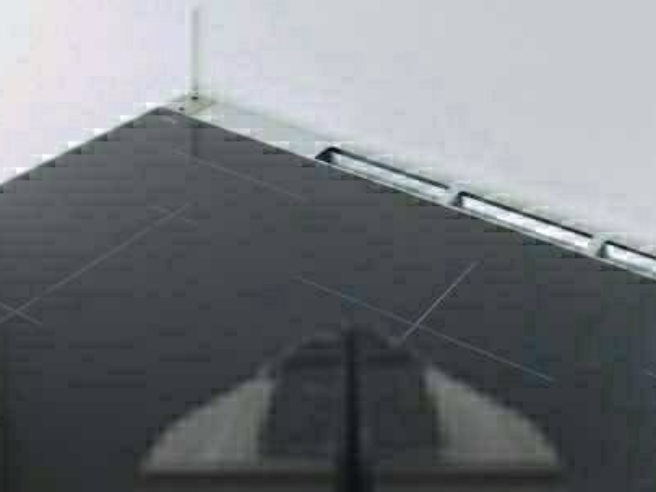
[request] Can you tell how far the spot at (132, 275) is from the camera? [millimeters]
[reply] I'd say 813 millimeters.
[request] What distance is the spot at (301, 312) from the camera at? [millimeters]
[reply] About 793 millimeters.
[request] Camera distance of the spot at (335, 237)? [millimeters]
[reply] Its depth is about 889 millimeters.
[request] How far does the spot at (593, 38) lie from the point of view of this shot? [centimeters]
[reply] That's 89.0 centimeters.
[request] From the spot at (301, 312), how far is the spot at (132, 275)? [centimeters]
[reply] It comes to 13.0 centimeters.
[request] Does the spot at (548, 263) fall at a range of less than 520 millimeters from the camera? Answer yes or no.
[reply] No.
